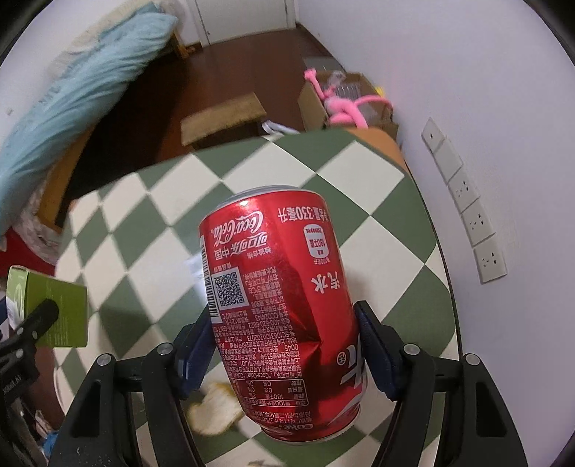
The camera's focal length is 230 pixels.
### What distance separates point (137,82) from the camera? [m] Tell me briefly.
The depth is 1.375 m.

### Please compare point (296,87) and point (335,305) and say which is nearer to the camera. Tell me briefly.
It looks like point (335,305) is nearer.

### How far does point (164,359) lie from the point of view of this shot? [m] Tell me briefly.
0.062 m, roughly.

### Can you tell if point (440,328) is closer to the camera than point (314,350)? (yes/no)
No.

